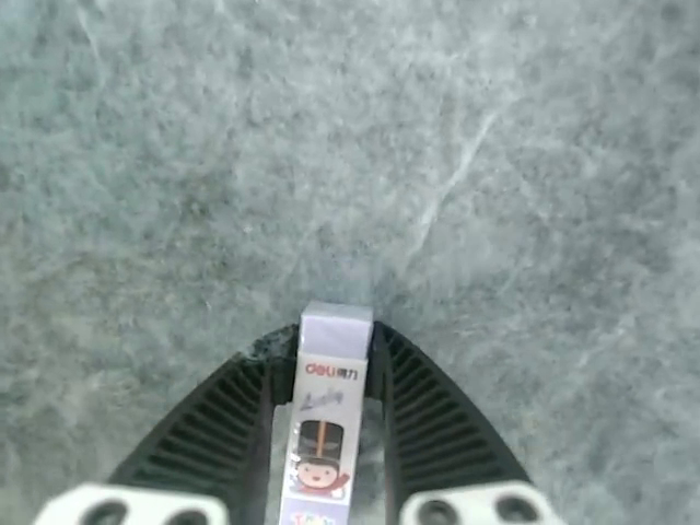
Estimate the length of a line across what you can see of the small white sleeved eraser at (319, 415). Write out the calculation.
True size ≈ 1.7 cm
Endpoints: (292, 412), (361, 420)
Size in pixels = sqrt((361 - 292)^2 + (420 - 412)^2) = 69 px
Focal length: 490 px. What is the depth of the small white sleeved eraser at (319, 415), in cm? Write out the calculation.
Distance from the camera = focal length * true size / size in pixels = 490 * 1.7 / 69 = 12.1 cm
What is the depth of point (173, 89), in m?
0.14
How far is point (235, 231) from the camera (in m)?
0.15
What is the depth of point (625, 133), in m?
0.14
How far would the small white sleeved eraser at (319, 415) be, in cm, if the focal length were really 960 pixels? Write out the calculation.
Distance from the camera = focal length * true size / size in pixels = 960 * 1.7 / 69 = 23.7 cm
